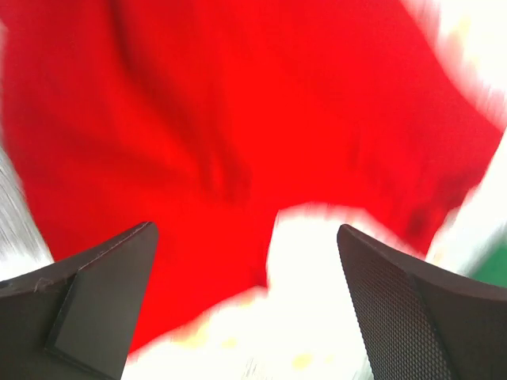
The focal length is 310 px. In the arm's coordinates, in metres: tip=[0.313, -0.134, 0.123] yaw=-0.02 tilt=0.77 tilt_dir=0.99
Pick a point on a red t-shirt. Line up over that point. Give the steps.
Red t-shirt: at (198, 118)
Where the gripper would land: (185, 186)
Error right in the image ≈ 0.011 m
Error up in the image ≈ 0.051 m
Image right, in the arm's axes = (cos(yaw), sin(yaw)) = (cos(-0.02), sin(-0.02)) = (1.000, -0.020)
Image up, in the arm's axes = (-sin(yaw), cos(yaw)) = (0.020, 1.000)
Move = error right × image right + error up × image up = 0.011 × (1.000, -0.020) + 0.051 × (0.020, 1.000) = (0.012, 0.051) m
New position = tip + move = (0.313, -0.134) + (0.012, 0.051) = (0.325, -0.083) m
Length of the move = √(0.012² + 0.051²) = 0.052 m
Lined up before the move (within 0.02 m)? 0.052 ≥ 0.02, so no
